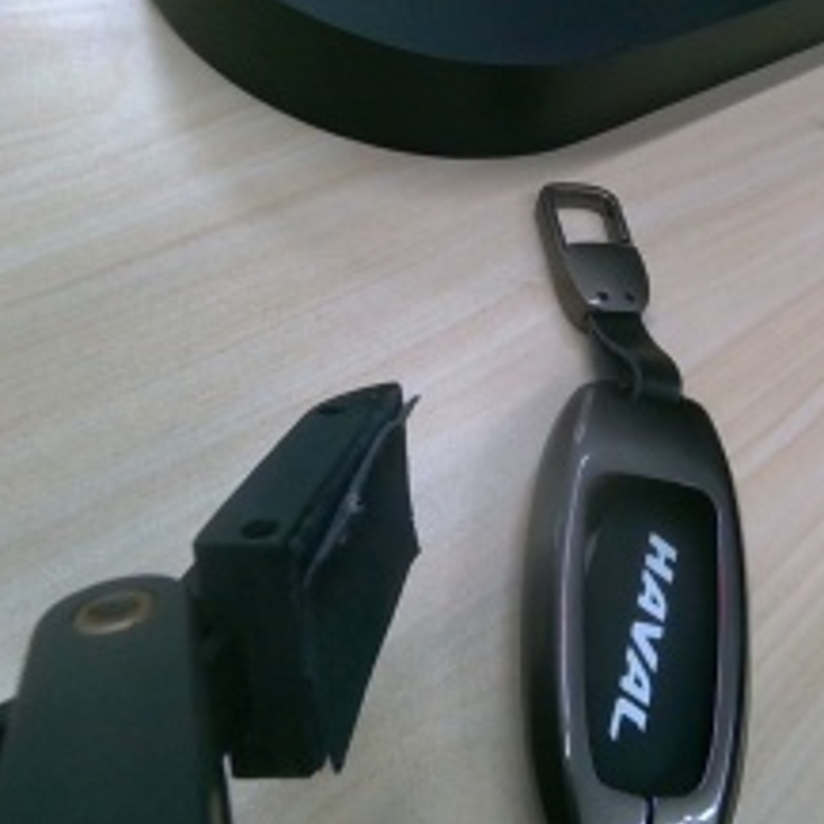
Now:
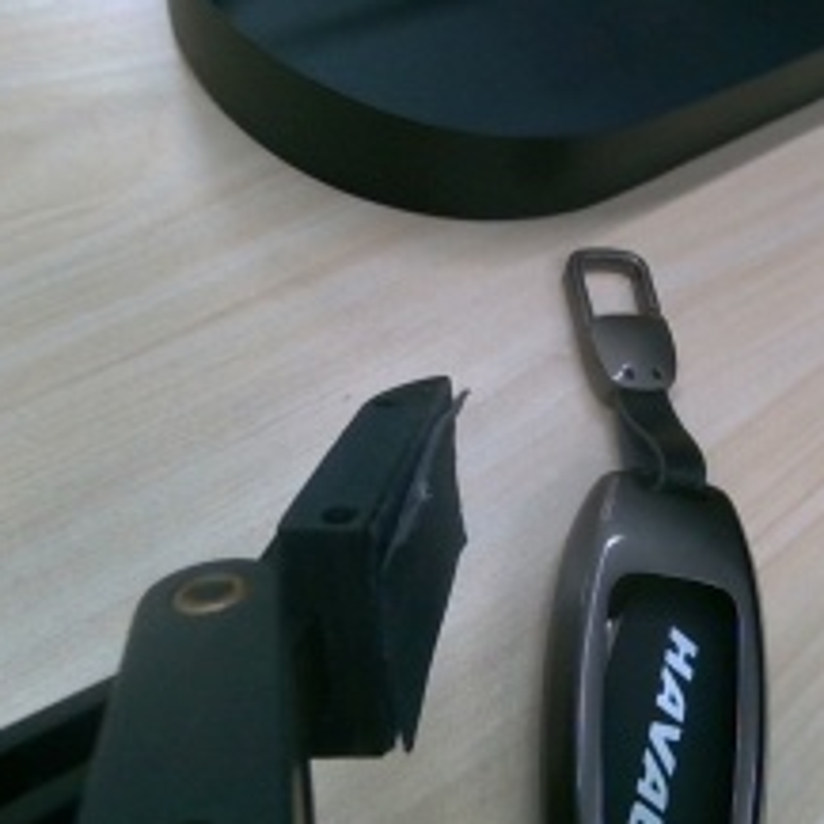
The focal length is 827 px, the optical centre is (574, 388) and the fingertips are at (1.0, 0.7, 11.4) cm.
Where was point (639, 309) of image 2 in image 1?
[611, 239]
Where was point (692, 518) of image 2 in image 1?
[670, 426]
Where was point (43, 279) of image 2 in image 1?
[5, 199]
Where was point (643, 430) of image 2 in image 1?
[619, 347]
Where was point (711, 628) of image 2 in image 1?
[691, 529]
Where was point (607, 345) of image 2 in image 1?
[581, 272]
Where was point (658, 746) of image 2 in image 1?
[640, 643]
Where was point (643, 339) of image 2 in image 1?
[616, 267]
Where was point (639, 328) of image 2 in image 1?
[612, 256]
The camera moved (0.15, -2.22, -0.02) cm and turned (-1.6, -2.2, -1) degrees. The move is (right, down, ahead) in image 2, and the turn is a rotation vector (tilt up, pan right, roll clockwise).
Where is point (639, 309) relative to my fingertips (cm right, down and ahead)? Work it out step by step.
In image 1: (611, 239)
Lens distortion: small
With the camera's turn undone = (611, 239) rotated by (1.6, 2.2, 1) degrees = (646, 216)
Disparity in y = 216 − 309 = -93 px
Pixels from centre = 216 − 388 = -172 px
Depth = (focal length × move down − pixels from centre × move ahead) ÷ disparity = (827 × (-2.22) − (-172) × (-0.02)) ÷ (-93) = (-1835.94 − 3.44) ÷ (-93) = -1839.38 ÷ (-93) = 19.8 cm
Right of the camera = (x − centre x) × depth ÷ focal length = (639 − 574) × 19.8 ÷ 827 = 1.6 cm
Down from the camera = (y − centre y) × depth ÷ focal length = (309 − 388) × 19.8 ÷ 827 = -1.9 cm
From the fingertips = (right, down, depth) − fingertips = (1.6, -1.9, 19.8) − (1.0, 0.7, 11.4) = (0.6, -2.6, 8.4) cm
Between the fingers? no
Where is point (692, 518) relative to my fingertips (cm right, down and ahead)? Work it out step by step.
In image 1: (670, 426)
Lens distortion: small
With the camera's turn undone = (670, 426) rotated by (1.6, 2.2, 1) degrees = (702, 405)
Disparity in y = 405 − 518 = -113 px
Pixels from centre = 405 − 388 = 17 px
Depth = (focal length × move down − pixels from centre × move ahead) ÷ disparity = (827 × (-2.22) − 17 × (-0.02)) ÷ (-113) = (-1835.94 − (-0.34)) ÷ (-113) = -1835.6 ÷ (-113) = 16.2 cm
Right of the camera = (x − centre x) × depth ÷ focal length = (692 − 574) × 16.2 ÷ 827 = 2.3 cm
Down from the camera = (y − centre y) × depth ÷ focal length = (518 − 388) × 16.2 ÷ 827 = 2.5 cm
From the fingertips = (right, down, depth) − fingertips = (2.3, 2.5, 16.2) − (1.0, 0.7, 11.4) = (1.3, 1.8, 4.8) cm
Between the fingers? no
